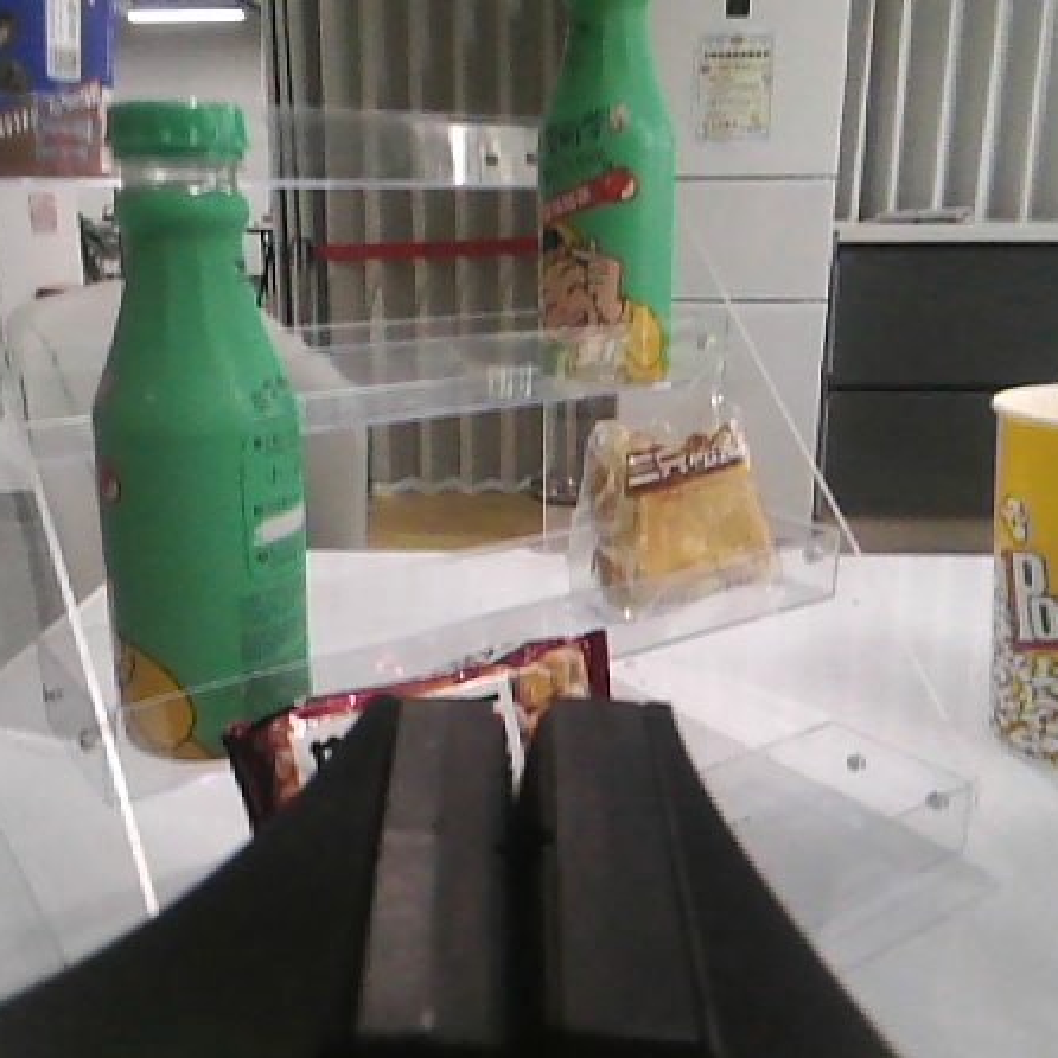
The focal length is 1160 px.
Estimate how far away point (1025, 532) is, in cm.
57.4
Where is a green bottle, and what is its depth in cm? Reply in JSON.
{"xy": [195, 409], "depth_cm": 36.0}
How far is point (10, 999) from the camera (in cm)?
6.7
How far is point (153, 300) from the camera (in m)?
0.360
